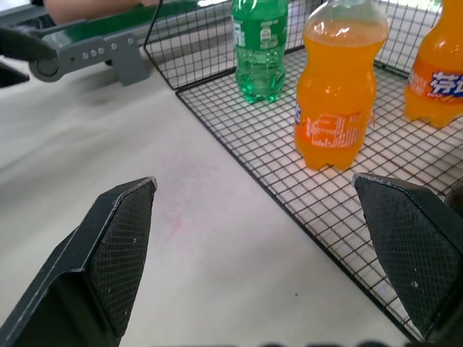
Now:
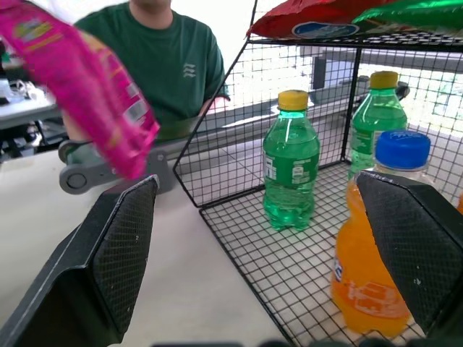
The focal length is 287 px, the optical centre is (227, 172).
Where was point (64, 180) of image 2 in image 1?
[34, 68]
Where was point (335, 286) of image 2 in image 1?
[296, 131]
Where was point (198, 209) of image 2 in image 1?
[174, 91]
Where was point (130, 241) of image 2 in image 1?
on the gripper
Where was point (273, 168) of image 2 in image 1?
[241, 34]
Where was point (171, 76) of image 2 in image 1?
out of view
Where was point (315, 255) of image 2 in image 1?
[284, 118]
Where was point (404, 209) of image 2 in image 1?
on the gripper
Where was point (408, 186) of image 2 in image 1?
on the gripper
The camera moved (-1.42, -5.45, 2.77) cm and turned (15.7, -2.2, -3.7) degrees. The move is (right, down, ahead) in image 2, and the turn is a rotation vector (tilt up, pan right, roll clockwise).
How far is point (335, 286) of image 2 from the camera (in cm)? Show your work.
Match in image 1: (296, 131)
Lens distortion: small
Without the rotation = (296, 131) rotated by (-15.7, 2.2, 3.7) degrees = (308, 215)
Parallax in y = 215 − 286 = -71 px
Pixels from centre = 215 − 172 = 43 px
Depth = (focal length × move down − pixels from centre × move ahead) / parallax = (287 × (-5.45) − 43 × 2.77) / (-71) = (-1564.15 − 119.11) / (-71) = -1683.26 / (-71) = 23.7 cm
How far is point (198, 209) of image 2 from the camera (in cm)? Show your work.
Match in image 1: (174, 91)
Lens distortion: small
Without the rotation = (174, 91) rotated by (-15.7, 2.2, 3.7) degrees = (190, 169)
Parallax in y = 169 − 209 = -40 px
Pixels from centre = 169 − 172 = -3 px
Depth = (focal length × move down − pixels from centre × move ahead) / parallax = (287 × (-5.45) − (-3) × 2.77) / (-40) = (-1564.15 − (-8.31)) / (-40) = -1555.84 / (-40) = 38.9 cm
